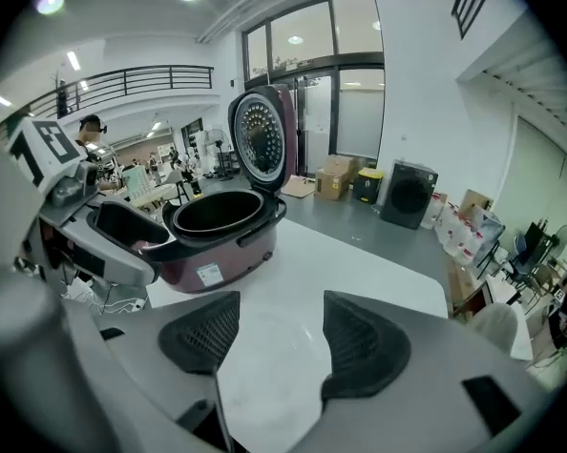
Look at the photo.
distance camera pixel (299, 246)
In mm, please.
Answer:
About 504 mm.
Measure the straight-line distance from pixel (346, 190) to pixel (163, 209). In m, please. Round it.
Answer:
About 3.03 m.
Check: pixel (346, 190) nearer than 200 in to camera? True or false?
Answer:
True.
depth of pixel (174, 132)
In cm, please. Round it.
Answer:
About 452 cm.
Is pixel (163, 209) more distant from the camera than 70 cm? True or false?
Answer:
False.
